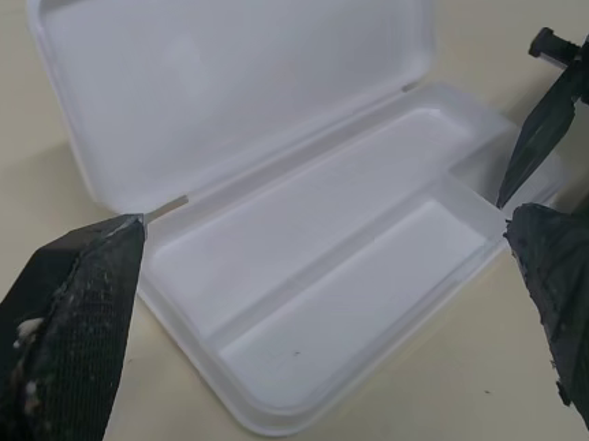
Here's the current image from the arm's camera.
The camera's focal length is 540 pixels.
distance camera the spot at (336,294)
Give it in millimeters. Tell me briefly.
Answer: The spot at (336,294) sits about 204 mm away.
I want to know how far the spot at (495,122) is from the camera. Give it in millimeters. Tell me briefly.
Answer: Estimated at 284 mm.
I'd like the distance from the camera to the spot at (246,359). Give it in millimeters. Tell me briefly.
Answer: It's about 181 mm away.
